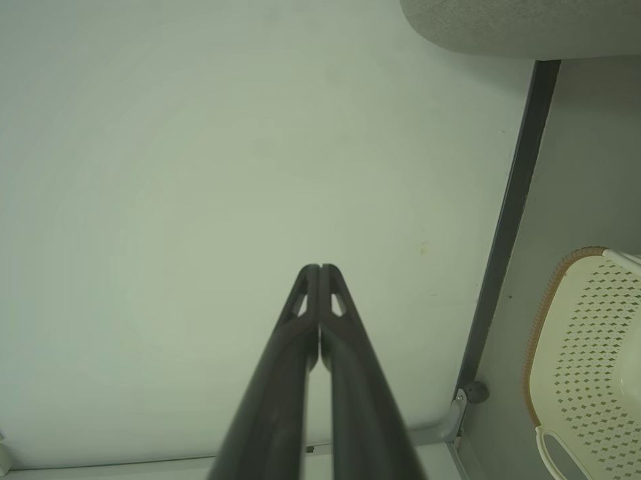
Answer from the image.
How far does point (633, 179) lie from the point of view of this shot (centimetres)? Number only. 44.8
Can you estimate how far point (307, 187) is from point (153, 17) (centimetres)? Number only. 33.5
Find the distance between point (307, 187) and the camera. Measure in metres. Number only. 0.626
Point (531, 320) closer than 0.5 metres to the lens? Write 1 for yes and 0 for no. 0
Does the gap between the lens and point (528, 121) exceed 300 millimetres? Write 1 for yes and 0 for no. 1
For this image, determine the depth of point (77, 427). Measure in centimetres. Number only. 82.2
